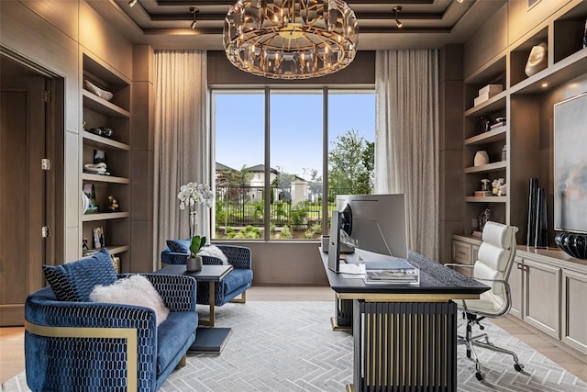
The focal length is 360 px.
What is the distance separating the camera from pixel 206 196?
3594 millimetres

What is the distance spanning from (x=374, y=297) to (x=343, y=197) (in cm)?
100

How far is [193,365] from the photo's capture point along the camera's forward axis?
2.61m

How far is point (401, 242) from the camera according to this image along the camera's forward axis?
2.06 metres

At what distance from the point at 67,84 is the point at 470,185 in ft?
15.6

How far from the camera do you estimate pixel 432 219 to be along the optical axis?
484 centimetres

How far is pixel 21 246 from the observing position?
11.3 feet

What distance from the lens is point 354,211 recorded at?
2.46 metres

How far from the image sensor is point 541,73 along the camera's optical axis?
3236mm

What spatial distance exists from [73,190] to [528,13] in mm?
4726

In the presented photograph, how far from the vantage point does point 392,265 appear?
2.30m

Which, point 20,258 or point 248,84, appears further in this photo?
point 248,84

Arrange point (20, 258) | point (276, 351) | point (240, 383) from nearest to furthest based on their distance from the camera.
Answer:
point (240, 383) → point (276, 351) → point (20, 258)

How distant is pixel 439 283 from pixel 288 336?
5.37ft

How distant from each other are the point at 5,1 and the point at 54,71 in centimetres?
63

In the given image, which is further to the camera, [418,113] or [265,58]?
[418,113]

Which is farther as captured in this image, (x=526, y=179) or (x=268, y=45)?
(x=526, y=179)

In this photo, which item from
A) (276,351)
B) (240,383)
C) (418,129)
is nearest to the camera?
(240,383)

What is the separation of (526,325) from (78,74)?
5000 millimetres

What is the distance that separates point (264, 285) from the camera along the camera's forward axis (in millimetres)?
5023

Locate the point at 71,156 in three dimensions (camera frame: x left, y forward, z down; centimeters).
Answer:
(218, 357, -39)

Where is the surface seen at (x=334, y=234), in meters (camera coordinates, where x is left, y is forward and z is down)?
(-0.27, 2.43, 0.26)

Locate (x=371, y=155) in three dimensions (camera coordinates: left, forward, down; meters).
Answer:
(-1.12, 5.18, -0.58)
